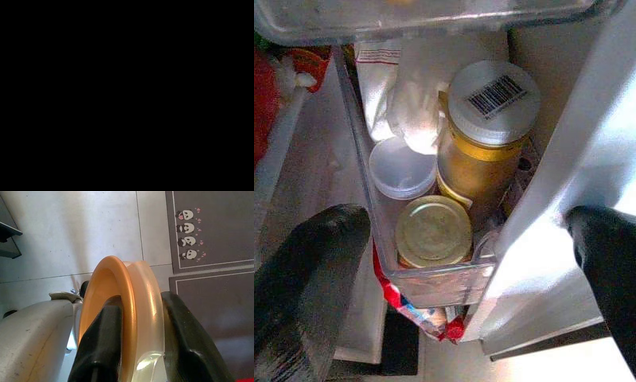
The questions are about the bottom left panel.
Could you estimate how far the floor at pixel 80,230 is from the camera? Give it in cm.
~59.5 centimeters.
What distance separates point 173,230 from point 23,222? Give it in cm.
~55.4 centimeters.
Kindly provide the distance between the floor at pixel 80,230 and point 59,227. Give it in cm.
~7.5 centimeters.
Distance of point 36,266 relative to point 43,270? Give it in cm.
~2.7 centimeters.
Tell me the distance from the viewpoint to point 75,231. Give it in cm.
~59.4 centimeters.
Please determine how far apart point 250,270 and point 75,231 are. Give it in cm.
~70.7 centimeters.
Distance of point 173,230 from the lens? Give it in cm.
~62.2 centimeters.
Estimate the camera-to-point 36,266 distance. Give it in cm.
~59.7 centimeters.
